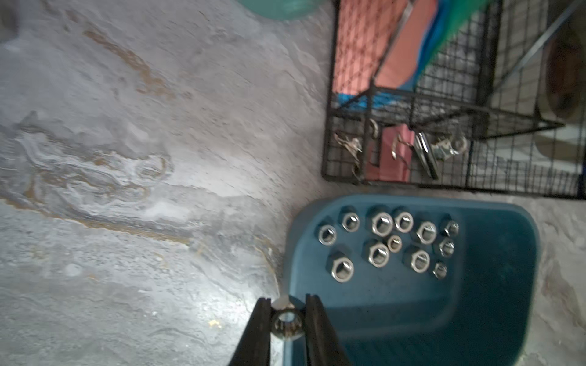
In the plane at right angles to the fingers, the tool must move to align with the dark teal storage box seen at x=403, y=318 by 135mm right and 146mm down.
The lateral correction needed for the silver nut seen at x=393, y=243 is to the right.
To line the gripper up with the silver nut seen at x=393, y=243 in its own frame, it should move 116mm right and 65mm down.
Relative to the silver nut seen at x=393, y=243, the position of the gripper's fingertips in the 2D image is lower.
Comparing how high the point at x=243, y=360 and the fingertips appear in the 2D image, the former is lower.
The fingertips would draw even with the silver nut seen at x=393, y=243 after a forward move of 112mm.
